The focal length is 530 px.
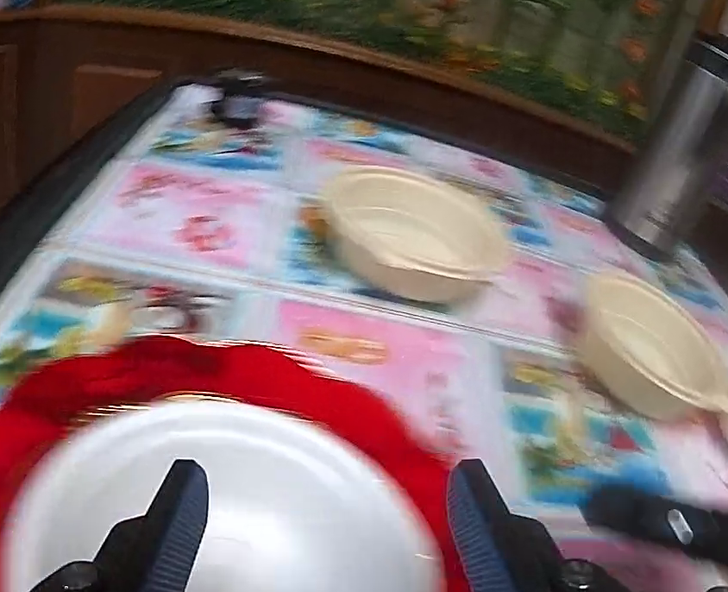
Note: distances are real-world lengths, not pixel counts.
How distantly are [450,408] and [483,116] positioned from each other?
3.891 ft

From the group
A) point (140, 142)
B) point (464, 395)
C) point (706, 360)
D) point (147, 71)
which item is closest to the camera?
point (464, 395)

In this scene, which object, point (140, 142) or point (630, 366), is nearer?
point (630, 366)

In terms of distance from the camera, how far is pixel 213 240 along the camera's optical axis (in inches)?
14.26

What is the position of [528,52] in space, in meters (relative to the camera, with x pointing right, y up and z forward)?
(0.461, 0.678, 1.313)

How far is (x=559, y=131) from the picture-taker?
1.345m

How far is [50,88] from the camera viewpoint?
115.3 cm

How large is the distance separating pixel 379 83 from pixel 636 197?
2.673 ft

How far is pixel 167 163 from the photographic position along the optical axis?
0.438 metres

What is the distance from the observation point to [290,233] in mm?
396

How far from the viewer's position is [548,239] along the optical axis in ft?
1.782

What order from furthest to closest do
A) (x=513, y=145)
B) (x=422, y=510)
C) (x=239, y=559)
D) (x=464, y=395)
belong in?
1. (x=513, y=145)
2. (x=464, y=395)
3. (x=422, y=510)
4. (x=239, y=559)

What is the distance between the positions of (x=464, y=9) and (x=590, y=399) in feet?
4.019

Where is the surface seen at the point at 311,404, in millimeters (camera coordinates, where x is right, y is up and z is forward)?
(-22, -45, 218)

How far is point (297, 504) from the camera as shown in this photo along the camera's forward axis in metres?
0.176

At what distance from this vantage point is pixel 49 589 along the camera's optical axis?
0.207ft

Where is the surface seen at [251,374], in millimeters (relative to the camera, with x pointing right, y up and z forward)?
(-47, -33, 219)

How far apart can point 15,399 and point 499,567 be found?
18.1 cm

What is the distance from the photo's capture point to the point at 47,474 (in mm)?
140

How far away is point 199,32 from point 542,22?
0.903 m

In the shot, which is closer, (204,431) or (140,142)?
(204,431)

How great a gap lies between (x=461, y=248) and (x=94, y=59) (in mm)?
1180
